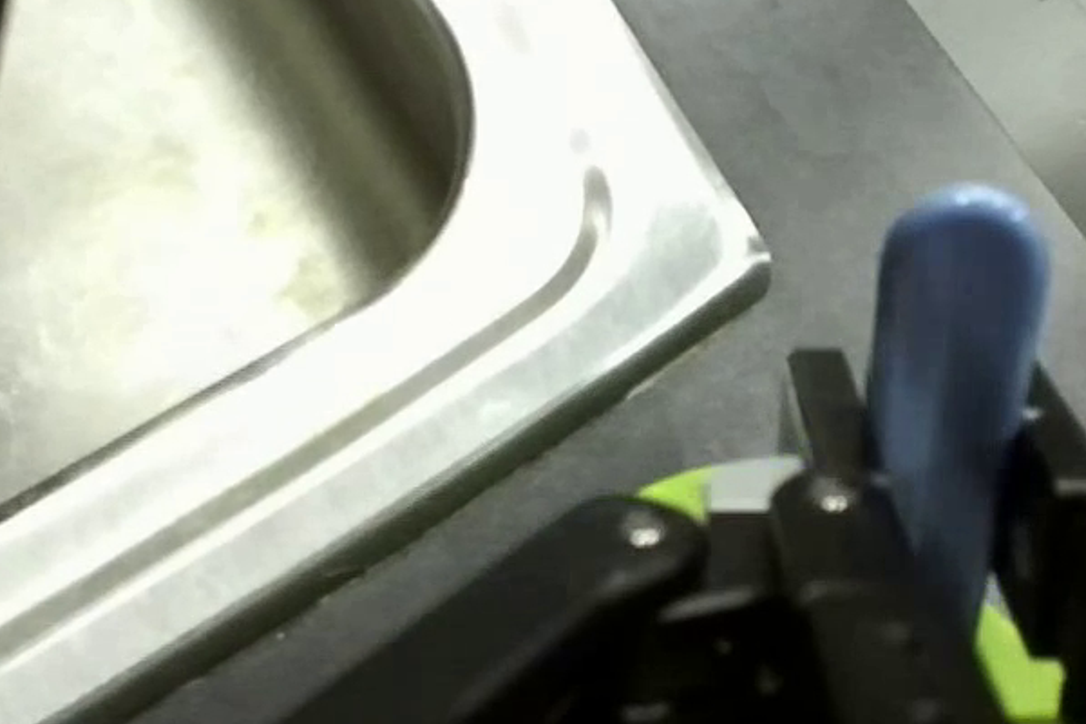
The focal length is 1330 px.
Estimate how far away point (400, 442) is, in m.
0.260
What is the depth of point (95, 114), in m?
0.408
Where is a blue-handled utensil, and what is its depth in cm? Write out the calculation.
Pixel: (958, 294)
Endpoints: (868, 391), (1022, 412)
Size in pixels = sqrt((1022 - 868)**2 + (412 - 391)**2) = 155 px
Physical size ~ 1.7 cm
Depth = focal length * physical size / size in pixels = 1330 * 1.7 / 155 = 14.6 cm
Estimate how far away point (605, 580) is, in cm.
11.2
